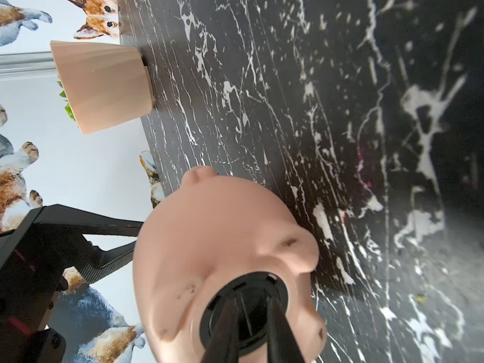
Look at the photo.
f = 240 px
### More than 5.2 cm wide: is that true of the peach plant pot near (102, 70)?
yes

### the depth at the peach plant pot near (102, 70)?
~36.3 cm

